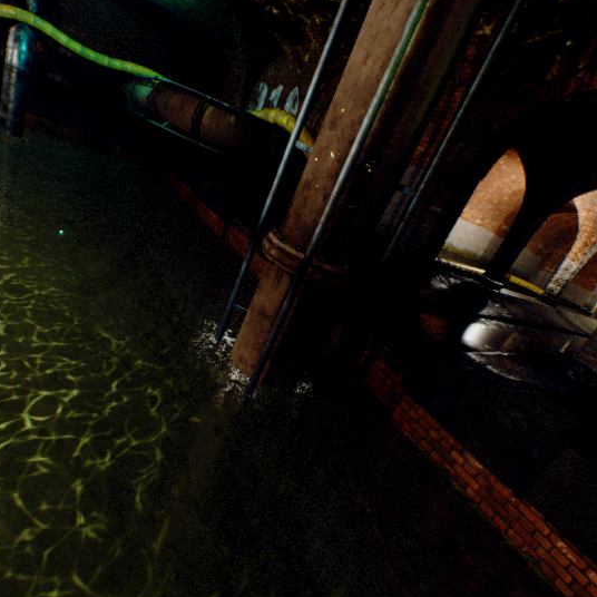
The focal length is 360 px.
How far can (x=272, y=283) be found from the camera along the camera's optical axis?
412cm

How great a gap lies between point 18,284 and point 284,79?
37.3 feet

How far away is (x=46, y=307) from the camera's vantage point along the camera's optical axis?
1047cm

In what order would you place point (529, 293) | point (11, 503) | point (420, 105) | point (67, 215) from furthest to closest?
point (529, 293) > point (67, 215) > point (11, 503) > point (420, 105)

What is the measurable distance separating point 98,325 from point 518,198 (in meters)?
19.1

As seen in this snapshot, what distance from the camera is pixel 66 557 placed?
5373 millimetres

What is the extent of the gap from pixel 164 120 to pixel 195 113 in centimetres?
131

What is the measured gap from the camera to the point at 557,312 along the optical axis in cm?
1457

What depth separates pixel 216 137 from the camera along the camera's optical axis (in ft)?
28.9

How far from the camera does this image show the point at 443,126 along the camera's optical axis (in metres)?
7.14

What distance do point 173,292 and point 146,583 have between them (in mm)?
8576

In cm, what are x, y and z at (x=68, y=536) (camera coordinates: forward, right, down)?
(562, -379, 389)

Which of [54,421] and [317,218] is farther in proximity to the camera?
[54,421]

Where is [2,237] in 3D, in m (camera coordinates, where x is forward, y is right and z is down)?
(12.05, -10.60, -2.17)

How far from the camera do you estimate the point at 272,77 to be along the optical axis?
13.2 metres

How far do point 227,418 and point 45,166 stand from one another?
15095mm

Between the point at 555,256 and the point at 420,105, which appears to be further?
the point at 555,256

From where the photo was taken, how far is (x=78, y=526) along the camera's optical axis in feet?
19.0

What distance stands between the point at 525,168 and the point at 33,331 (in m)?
14.6

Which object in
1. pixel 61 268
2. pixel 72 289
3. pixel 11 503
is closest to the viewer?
pixel 11 503

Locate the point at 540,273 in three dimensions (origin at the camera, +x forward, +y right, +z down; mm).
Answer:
(23749, 15290, -1614)

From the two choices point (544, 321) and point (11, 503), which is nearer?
point (11, 503)

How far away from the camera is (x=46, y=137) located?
1359 centimetres
